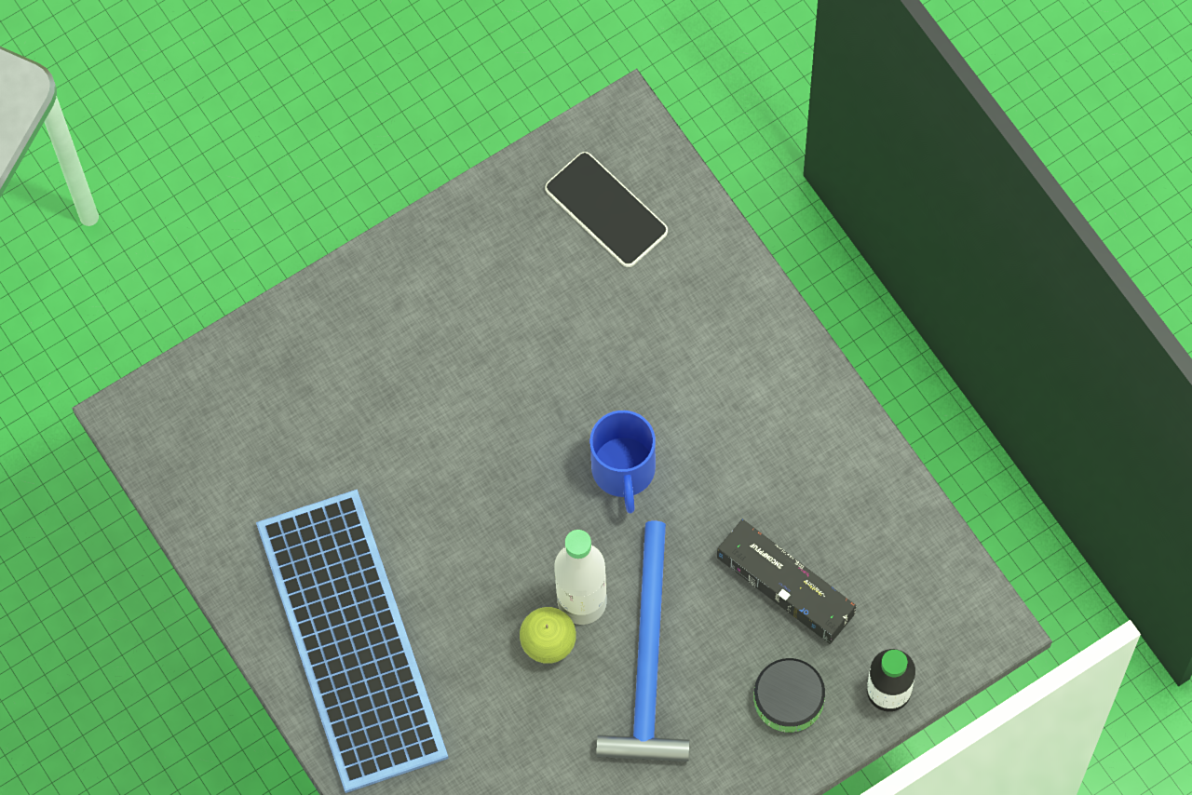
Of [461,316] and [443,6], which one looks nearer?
[461,316]

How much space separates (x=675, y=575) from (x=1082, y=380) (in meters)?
0.666

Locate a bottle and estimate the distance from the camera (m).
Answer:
(580, 579), 4.556 m

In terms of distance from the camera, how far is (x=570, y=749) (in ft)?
15.248

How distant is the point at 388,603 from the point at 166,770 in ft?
2.736

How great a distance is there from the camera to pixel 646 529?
4.721 metres

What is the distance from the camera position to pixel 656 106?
4938mm

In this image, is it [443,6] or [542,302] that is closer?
[542,302]

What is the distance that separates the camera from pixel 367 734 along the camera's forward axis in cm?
464.4

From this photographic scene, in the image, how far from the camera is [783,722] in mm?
4620

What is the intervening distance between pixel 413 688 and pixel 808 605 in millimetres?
487

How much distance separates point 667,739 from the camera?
4.627 m

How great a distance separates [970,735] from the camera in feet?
14.204

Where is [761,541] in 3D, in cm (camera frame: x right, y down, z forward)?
(20.0, 17.4, 469.2)

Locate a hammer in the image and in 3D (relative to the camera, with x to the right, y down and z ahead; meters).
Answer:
(647, 666), at (0.062, 0.324, 4.655)

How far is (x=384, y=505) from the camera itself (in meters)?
4.759

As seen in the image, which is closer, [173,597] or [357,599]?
[357,599]

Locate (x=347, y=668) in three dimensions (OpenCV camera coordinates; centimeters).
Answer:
(-29.9, 32.7, 467.2)

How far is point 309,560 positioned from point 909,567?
73.1 cm
